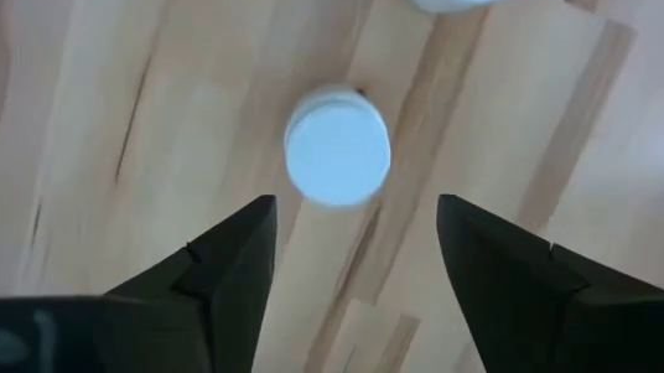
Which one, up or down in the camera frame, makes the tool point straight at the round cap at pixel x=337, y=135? up
